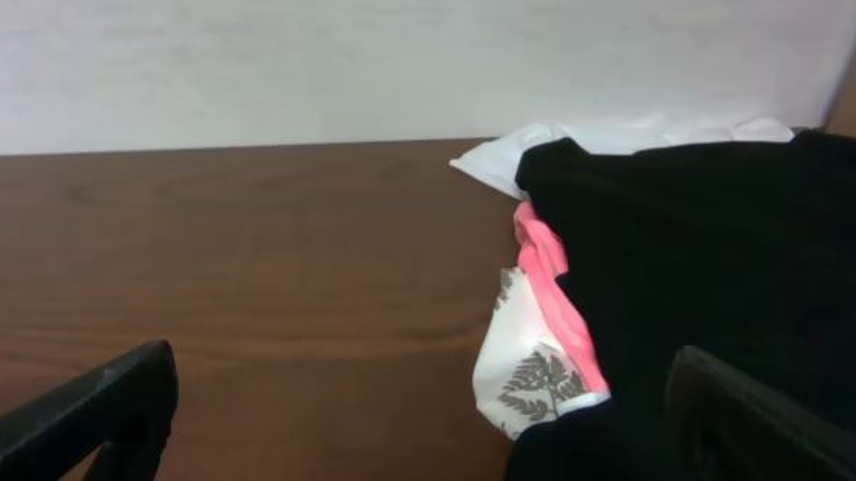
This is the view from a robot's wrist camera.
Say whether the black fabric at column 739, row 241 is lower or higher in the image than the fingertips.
higher
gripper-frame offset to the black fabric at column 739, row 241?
right by 0.217 metres, down by 0.096 metres and forward by 0.229 metres
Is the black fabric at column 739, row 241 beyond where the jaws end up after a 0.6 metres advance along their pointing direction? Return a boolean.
false
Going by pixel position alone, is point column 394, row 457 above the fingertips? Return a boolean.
false
